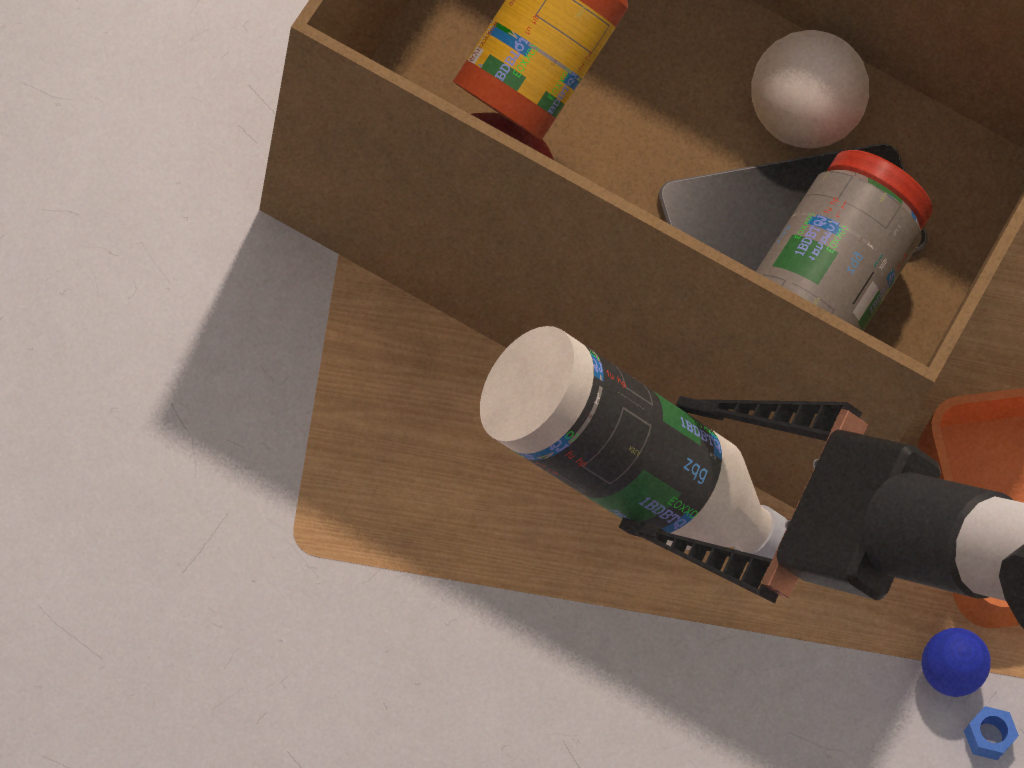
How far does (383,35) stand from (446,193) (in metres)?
0.213

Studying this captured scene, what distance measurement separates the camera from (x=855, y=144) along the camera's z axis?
231.0 centimetres

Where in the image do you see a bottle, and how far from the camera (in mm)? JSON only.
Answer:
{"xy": [623, 444], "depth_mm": 1915}

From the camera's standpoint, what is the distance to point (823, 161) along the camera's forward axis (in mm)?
2292

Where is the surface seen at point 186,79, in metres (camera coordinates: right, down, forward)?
(-0.198, -0.185, 2.267)

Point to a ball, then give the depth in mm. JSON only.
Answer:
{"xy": [956, 662], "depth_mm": 2136}

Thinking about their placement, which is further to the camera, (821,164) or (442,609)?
(821,164)

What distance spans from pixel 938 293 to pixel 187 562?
0.493 meters

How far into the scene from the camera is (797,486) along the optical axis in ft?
7.152

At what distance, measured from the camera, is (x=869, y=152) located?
7.544ft

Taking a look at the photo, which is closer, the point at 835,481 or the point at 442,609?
the point at 835,481

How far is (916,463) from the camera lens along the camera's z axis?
1822 mm

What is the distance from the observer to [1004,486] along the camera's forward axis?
2.226 metres

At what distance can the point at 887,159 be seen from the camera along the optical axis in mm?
2299

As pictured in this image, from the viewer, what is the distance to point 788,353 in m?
2.057

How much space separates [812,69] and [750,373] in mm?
240

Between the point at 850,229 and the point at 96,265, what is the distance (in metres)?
0.445

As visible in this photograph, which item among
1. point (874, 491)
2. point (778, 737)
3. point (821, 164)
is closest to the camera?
point (874, 491)

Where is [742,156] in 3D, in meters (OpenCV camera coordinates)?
(0.142, -0.140, 2.295)
